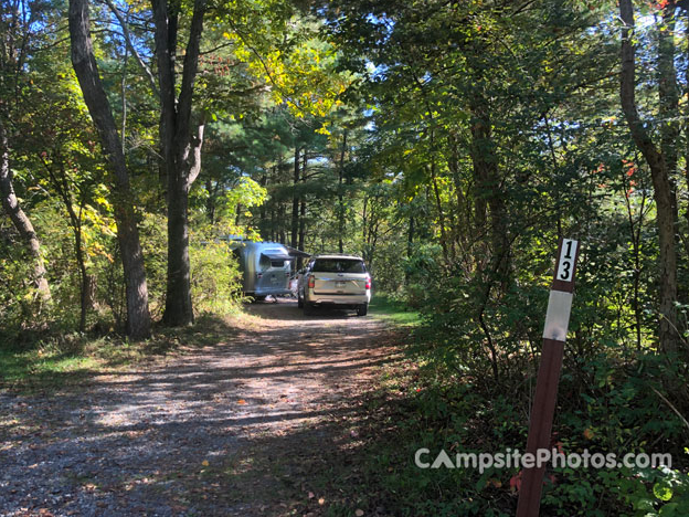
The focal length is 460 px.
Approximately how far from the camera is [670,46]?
3646mm

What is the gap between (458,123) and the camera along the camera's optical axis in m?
5.31

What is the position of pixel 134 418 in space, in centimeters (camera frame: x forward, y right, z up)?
(515, -238, -181)

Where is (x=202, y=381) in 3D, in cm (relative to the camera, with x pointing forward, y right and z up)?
(681, -212, -184)

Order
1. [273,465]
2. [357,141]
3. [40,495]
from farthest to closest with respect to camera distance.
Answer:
[357,141]
[273,465]
[40,495]

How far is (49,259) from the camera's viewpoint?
893cm

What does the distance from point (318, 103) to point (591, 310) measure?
933cm

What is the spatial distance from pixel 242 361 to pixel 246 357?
13.8 inches

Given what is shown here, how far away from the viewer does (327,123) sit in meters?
10.2

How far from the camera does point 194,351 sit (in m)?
8.81

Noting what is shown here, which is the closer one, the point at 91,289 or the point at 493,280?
the point at 493,280

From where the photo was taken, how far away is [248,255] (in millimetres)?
18248

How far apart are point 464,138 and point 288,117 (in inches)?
518

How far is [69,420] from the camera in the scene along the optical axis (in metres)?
4.95

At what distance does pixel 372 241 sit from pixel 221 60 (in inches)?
1014

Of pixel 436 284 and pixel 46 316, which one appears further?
pixel 46 316

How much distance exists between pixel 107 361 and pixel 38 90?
463 centimetres

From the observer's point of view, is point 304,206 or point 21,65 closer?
point 21,65

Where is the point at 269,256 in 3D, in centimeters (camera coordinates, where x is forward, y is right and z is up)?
(1877, -306, 7)

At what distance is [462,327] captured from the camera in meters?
4.27

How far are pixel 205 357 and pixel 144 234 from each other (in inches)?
144

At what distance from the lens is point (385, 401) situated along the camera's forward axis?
18.4 ft

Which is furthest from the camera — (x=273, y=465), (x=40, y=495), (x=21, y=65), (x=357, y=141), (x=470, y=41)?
(x=357, y=141)
